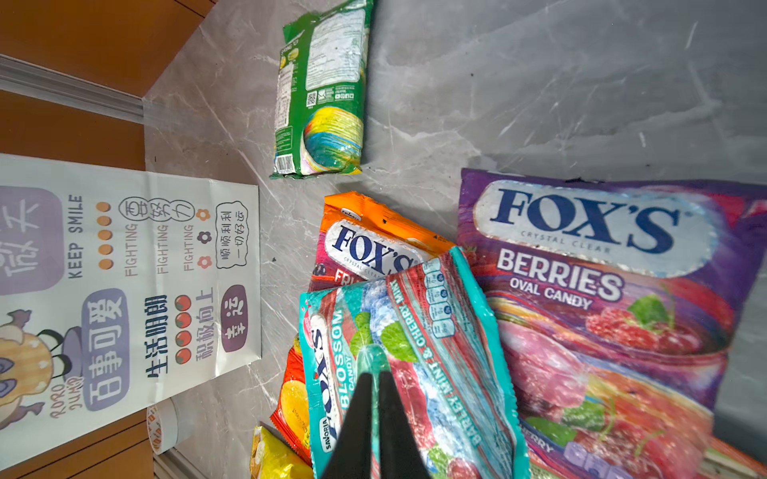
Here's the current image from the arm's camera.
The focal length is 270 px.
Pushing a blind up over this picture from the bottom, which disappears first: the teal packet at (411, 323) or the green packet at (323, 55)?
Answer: the teal packet
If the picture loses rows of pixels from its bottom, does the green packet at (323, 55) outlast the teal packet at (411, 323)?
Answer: yes
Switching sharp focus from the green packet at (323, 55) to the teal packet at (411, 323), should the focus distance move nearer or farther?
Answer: nearer
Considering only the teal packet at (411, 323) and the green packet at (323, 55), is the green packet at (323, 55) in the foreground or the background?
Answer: the background
